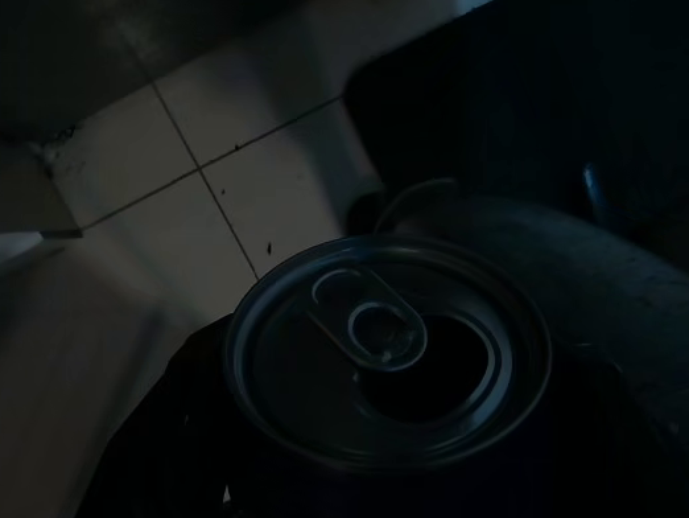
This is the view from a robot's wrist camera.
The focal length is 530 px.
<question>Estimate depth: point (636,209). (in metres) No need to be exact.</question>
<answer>Close to 0.55 metres.</answer>
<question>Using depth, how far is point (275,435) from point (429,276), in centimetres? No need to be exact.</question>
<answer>approx 3 centimetres</answer>
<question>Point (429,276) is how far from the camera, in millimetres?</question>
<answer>About 83 millimetres from the camera.</answer>
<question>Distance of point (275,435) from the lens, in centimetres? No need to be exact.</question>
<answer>7 centimetres or so.</answer>
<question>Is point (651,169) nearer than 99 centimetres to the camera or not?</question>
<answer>yes</answer>
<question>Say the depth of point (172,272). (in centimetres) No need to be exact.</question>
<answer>Somewhere near 55 centimetres.</answer>
